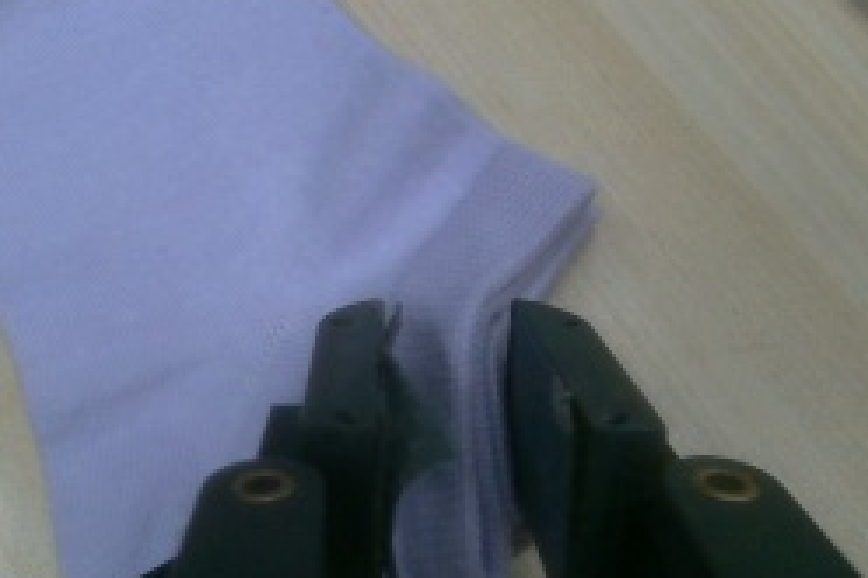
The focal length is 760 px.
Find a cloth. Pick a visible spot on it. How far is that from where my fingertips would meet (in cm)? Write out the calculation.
Where the fingertips would meet: pixel (437, 356), depth ~ 11.2 cm
Cloth: pixel (201, 173), depth ~ 12.1 cm
Forward = object depth - fingertip depth = 12.1 - 11.2 = 0.9 cm
Right of the fingertips ~ -3.7 cm
Down from the fingertips ~ -2.8 cm
Total distance = sqrt(forward**2 + right**2 + down**2) = sqrt(0.9**2 + (-3.7)**2 + (-2.8)**2) = 4.7 cm
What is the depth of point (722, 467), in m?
0.069
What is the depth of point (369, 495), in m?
0.070
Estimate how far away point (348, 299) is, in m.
0.105
